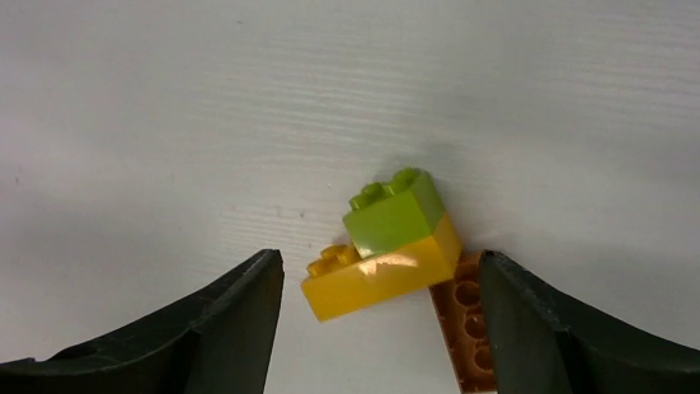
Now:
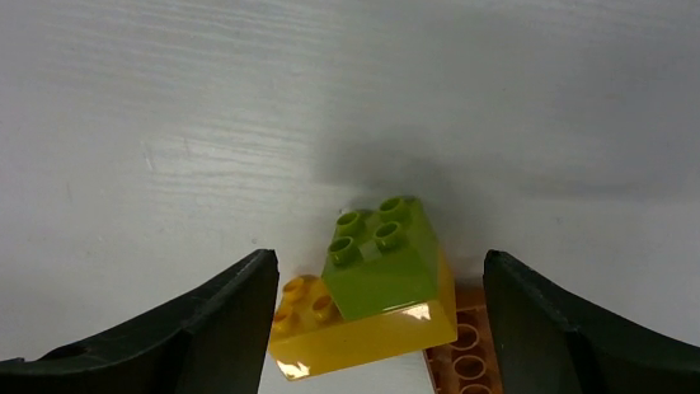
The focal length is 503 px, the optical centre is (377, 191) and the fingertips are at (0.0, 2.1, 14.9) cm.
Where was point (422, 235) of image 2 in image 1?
[425, 193]
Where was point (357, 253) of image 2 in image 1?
[371, 200]
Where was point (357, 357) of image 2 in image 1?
[372, 296]
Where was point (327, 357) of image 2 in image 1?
[348, 296]
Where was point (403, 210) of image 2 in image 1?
[411, 176]
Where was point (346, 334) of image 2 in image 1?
[362, 272]
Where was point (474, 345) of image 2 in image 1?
[478, 305]
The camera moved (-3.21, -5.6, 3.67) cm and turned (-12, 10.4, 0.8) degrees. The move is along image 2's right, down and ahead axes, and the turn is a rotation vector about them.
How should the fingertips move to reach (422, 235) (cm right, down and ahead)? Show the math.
Same point in image 1: (425, 193)
Lens distortion: small
With the camera's turn undone = (425, 193) rotated by (12, -10.4, -0.8) degrees = (332, 86)
Disparity in y = 86 - 235 = -149 px
Pixels from centre = 86 - 191 = -105 px
Depth = (focal length * move down - pixels from centre * move ahead) / disparity = (503 * (-5.6) - (-105) * 3.67) / (-149) = (-2816.8 - (-385.35)) / (-149) = -2431.45 / (-149) = 16.3 cm
Right of the camera = (x - centre x) * depth / focal length = (422 - 377) * 16.3 / 503 = 1.5 cm
Down from the camera = (y - centre y) * depth / focal length = (235 - 191) * 16.3 / 503 = 1.4 cm
From the fingertips = (right, down, depth) - fingertips = (1.5, 1.4, 16.3) - (0.0, 2.1, 14.9) = (1.5, -0.7, 1.4) cm
Would closing now pinch that exact spot? maybe
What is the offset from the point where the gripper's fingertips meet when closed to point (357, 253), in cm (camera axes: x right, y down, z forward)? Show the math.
Same point in image 1: (371, 200)
Lens distortion: small
With the camera's turn undone = (371, 200) rotated by (12, -10.4, -0.8) degrees = (277, 93)
Disparity in y = 93 - 253 = -160 px
Pixels from centre = 93 - 191 = -98 px
Depth = (focal length * move down - pixels from centre * move ahead) / disparity = (503 * (-5.6) - (-98) * 3.67) / (-160) = (-2816.8 - (-359.66)) / (-160) = -2457.14 / (-160) = 15.4 cm
Right of the camera = (x - centre x) * depth / focal length = (357 - 377) * 15.4 / 503 = -0.6 cm
Down from the camera = (y - centre y) * depth / focal length = (253 - 191) * 15.4 / 503 = 1.9 cm
From the fingertips = (right, down, depth) - fingertips = (-0.6, 1.9, 15.4) - (0.0, 2.1, 14.9) = (-0.6, -0.2, 0.5) cm
Would closing now pinch that exact spot? yes
